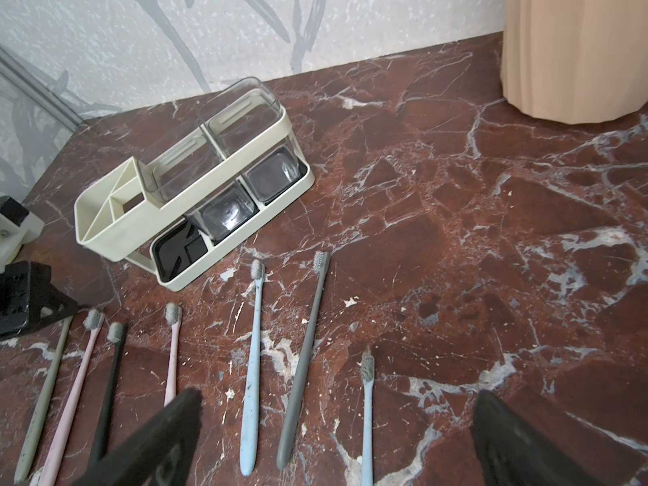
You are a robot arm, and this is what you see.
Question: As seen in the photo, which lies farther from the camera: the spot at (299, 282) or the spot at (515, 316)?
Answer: the spot at (299, 282)

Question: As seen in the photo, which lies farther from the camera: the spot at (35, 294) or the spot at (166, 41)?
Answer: the spot at (166, 41)

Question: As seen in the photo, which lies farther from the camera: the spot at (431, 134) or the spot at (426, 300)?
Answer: the spot at (431, 134)

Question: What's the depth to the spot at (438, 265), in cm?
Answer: about 26.6 centimetres

